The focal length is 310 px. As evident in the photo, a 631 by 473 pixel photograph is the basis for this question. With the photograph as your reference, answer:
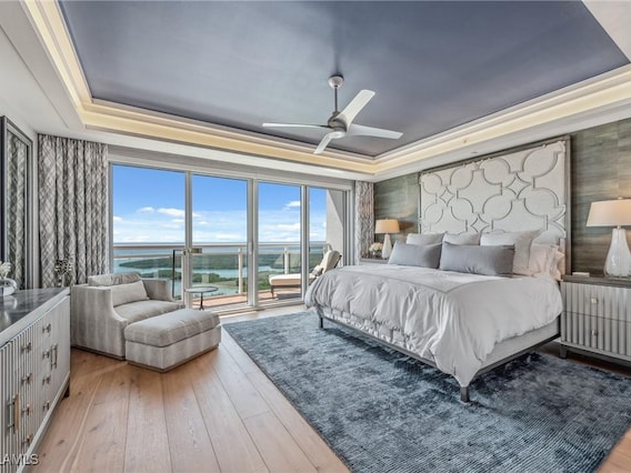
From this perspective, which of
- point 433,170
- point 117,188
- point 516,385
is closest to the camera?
point 516,385

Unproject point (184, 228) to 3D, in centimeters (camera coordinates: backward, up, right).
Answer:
(-464, 13, -196)

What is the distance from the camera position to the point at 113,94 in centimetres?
319

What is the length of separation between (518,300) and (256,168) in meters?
4.06

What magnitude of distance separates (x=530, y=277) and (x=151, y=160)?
4.82m

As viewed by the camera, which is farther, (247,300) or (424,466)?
(247,300)

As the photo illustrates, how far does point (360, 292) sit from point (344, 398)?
3.73ft

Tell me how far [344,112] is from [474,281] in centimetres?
188

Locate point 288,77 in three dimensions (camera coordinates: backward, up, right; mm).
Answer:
(-2839, 1470, -250)

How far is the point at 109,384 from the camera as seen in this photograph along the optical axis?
8.34 feet

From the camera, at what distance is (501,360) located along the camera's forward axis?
2506 mm

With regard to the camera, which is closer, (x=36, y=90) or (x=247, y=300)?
(x=36, y=90)

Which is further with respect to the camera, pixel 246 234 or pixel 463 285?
pixel 246 234

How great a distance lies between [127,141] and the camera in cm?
382

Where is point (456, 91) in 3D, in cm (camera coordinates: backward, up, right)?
(-313, 148, 143)

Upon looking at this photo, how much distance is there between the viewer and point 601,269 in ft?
10.5

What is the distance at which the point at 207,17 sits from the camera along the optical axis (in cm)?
209

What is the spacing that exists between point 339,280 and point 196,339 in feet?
5.37

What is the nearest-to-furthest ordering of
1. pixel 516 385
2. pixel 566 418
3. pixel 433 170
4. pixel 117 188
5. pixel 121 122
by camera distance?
pixel 566 418, pixel 516 385, pixel 121 122, pixel 117 188, pixel 433 170

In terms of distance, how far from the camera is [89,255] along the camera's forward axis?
3.77 meters

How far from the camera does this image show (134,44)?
2393mm

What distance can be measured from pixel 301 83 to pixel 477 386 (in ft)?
10.0

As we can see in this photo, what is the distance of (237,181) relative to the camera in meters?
5.15
